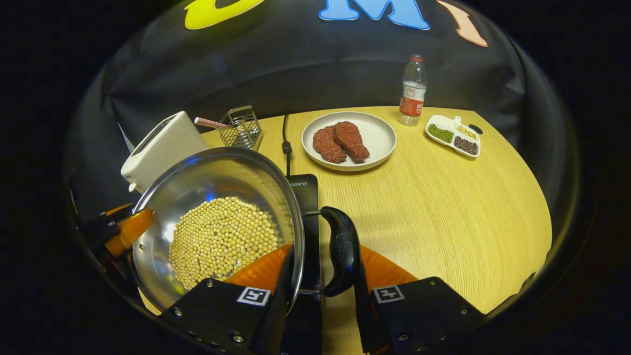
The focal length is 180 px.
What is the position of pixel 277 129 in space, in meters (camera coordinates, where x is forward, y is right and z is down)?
(0.461, -0.109, -0.154)

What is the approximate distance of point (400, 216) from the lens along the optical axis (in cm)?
24.7

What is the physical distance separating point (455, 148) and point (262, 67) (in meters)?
0.562

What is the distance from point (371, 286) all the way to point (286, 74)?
0.535m

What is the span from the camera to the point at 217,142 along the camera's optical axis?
45.2 centimetres

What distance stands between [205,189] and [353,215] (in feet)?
0.783

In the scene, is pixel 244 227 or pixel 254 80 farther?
pixel 254 80

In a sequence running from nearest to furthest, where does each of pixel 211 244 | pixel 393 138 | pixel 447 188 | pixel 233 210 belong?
pixel 211 244, pixel 233 210, pixel 447 188, pixel 393 138

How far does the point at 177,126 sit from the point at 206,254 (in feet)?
0.943

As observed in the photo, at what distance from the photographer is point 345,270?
9.5 cm

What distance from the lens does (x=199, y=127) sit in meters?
0.477

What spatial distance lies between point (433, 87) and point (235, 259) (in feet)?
2.381

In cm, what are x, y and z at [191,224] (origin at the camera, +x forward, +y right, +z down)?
(19.8, -18.4, 8.0)

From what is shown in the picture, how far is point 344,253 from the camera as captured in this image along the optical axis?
0.103 meters

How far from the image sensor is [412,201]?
0.261m

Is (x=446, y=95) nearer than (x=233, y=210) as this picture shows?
No

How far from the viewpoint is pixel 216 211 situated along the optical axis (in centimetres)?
21.3

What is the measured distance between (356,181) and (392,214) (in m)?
0.096

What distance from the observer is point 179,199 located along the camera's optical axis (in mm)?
206

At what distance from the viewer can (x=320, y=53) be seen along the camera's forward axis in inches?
14.10

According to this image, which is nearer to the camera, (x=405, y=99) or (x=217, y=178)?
(x=217, y=178)

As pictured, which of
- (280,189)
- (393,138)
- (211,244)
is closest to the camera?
(280,189)

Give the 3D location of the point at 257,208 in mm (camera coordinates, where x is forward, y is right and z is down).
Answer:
(210, -76, 46)
